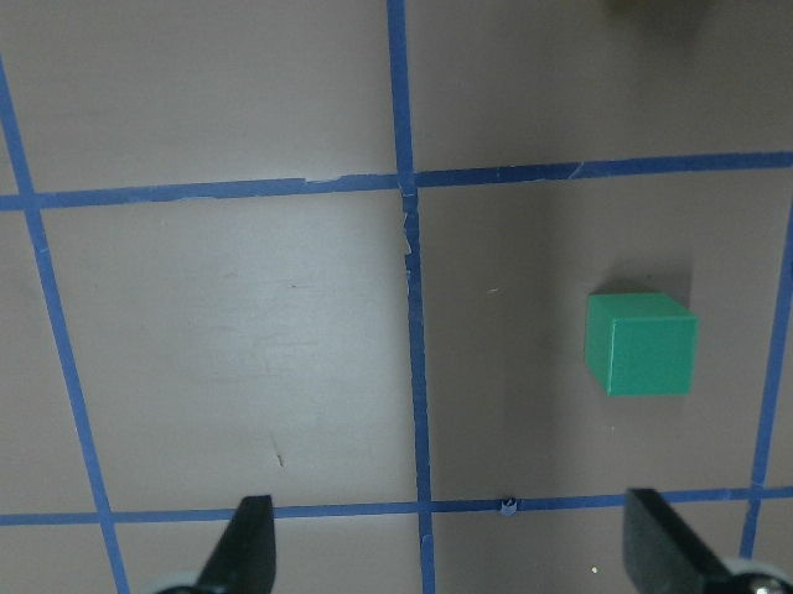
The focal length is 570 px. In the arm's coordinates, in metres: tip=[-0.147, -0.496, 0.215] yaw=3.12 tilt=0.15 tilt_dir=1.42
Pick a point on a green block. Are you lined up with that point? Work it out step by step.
Green block: at (639, 333)
Where the gripper would land: (426, 299)
Error right in the image: about 0.120 m
Error up in the image: about -0.009 m
Image right, in the arm's axes = (cos(yaw), sin(yaw)) = (cos(3.12), sin(3.12)) = (-1.000, 0.022)
Image up, in the arm's axes = (-sin(yaw), cos(yaw)) = (-0.022, -1.000)
Move = error right * image right + error up * image up = 0.120 * (-1.000, 0.022) + (-0.009) * (-0.022, -1.000) = (-0.120, 0.012) m
New position = tip + move = (-0.147, -0.496) + (-0.120, 0.012) = (-0.267, -0.484) m
Length of the move = sqrt((-0.120)^2 + 0.012^2) = 0.121 m
Lined up (within 0.02 m)? 0.121 >= 0.02, so no
